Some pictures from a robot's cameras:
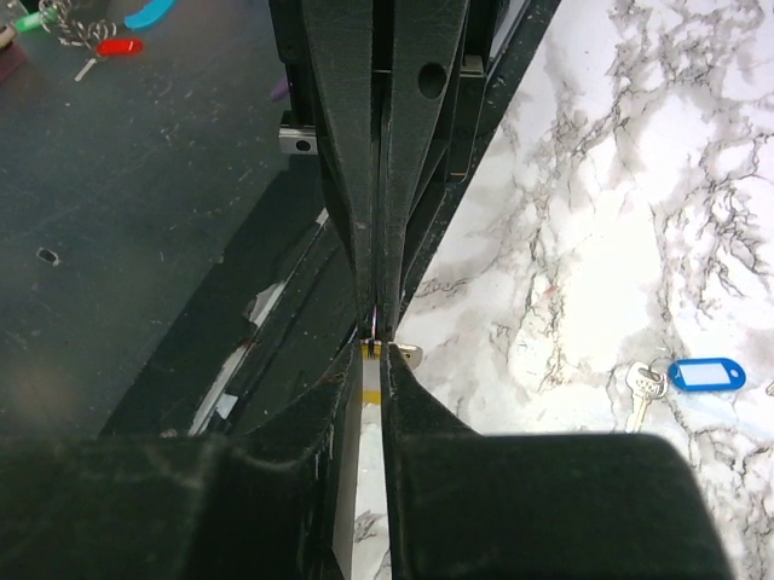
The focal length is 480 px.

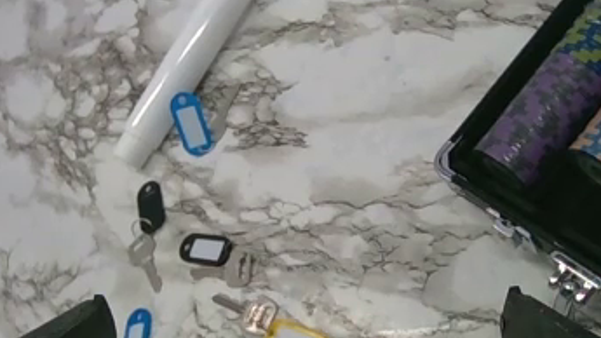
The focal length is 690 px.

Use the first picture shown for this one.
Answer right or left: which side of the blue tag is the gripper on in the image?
Left.
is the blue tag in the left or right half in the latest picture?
Left.
